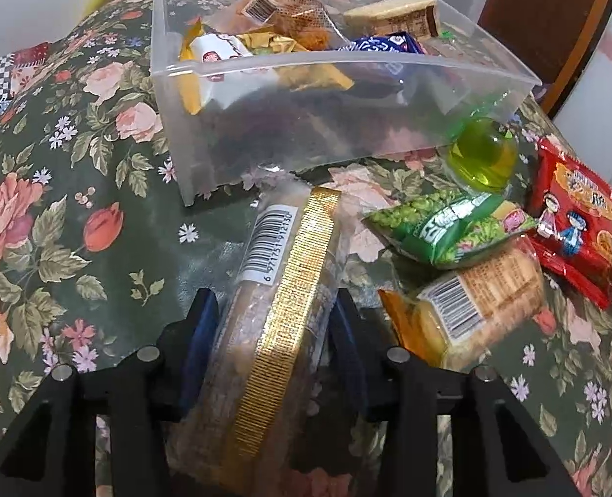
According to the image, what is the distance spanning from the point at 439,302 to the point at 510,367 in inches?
2.59

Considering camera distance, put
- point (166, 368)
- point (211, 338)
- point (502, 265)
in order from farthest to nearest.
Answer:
point (502, 265) → point (211, 338) → point (166, 368)

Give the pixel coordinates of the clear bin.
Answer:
(324,108)

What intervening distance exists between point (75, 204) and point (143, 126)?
0.06 meters

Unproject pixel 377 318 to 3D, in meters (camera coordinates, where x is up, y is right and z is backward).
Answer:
(-0.029, 0.030, -0.121)

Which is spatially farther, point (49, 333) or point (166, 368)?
point (49, 333)

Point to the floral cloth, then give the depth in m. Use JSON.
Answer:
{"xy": [27, 222], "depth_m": 0.117}

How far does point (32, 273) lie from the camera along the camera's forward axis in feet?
0.36

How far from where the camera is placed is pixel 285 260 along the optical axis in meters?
0.10

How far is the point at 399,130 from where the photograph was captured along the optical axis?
0.502 ft

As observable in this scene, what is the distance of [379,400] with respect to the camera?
0.215 ft

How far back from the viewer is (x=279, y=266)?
0.10 meters

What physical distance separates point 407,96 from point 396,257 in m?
0.08

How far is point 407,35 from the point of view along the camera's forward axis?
145mm

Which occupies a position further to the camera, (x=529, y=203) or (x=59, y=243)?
(x=529, y=203)

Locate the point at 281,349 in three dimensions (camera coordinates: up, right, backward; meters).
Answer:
(-0.031, -0.007, -0.088)

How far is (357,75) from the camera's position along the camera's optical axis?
105 millimetres

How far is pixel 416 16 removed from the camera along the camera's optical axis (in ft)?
0.59

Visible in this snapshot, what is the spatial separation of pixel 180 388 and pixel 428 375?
0.206ft
